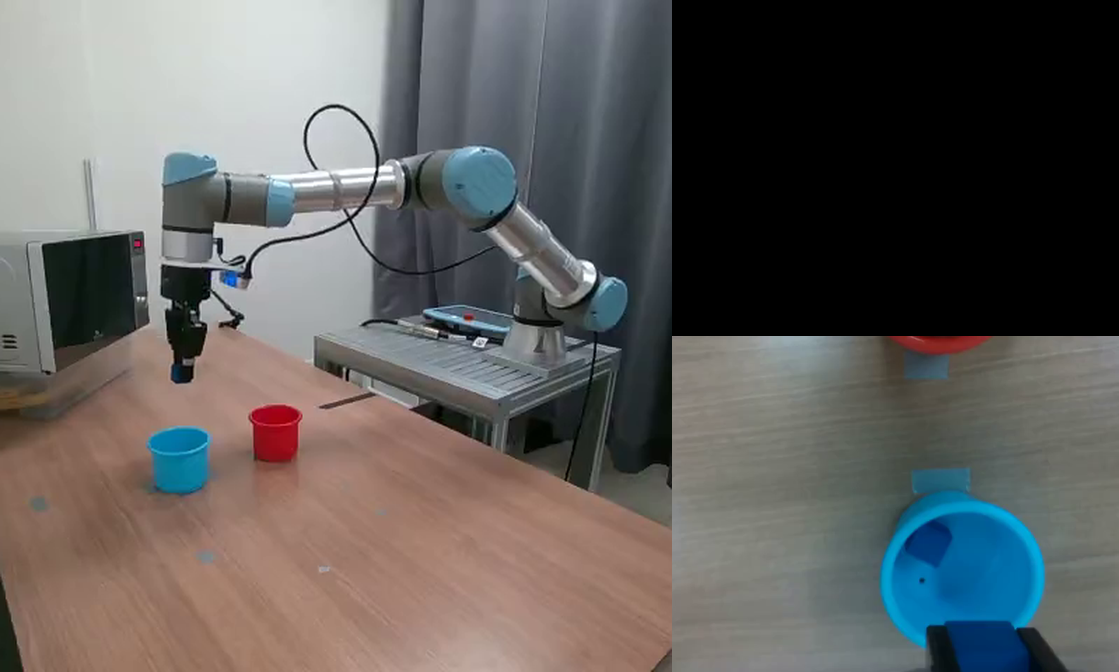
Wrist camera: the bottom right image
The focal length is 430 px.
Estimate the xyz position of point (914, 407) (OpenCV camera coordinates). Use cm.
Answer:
(1.4, -7.1, 31.3)

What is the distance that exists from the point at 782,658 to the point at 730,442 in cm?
17.6

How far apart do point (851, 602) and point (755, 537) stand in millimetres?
91

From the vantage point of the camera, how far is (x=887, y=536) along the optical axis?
1.095 feet

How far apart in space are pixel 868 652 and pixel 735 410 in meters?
0.215

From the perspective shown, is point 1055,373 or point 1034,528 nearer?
point 1055,373

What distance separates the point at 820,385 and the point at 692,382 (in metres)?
0.089

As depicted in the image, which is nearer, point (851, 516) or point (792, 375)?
point (792, 375)

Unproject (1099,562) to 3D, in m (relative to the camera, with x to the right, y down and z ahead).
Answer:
(0.160, 0.046, 0.342)

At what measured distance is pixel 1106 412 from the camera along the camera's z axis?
1.041ft

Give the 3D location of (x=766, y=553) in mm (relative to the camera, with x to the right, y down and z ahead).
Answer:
(-100, 38, 335)

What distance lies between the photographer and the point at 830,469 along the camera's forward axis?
322 millimetres

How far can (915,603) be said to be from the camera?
0.313 m

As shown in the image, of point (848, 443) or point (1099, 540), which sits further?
point (1099, 540)

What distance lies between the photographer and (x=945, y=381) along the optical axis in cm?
31.0

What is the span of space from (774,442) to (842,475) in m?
0.055

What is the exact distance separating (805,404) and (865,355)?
0.180ft

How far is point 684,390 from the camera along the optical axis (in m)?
0.308

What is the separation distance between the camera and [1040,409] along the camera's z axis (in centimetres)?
31.6

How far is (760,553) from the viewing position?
33.5cm

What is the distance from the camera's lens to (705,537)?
331 millimetres
